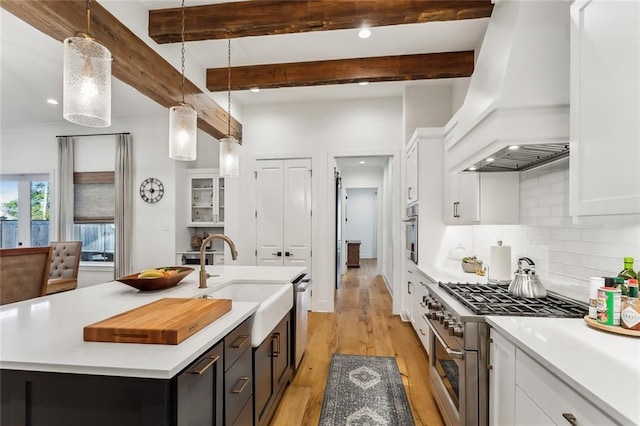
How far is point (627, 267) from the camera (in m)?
1.315
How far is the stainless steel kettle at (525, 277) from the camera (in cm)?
189.9
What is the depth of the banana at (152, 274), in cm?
201.8
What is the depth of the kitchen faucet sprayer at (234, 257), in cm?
212.3
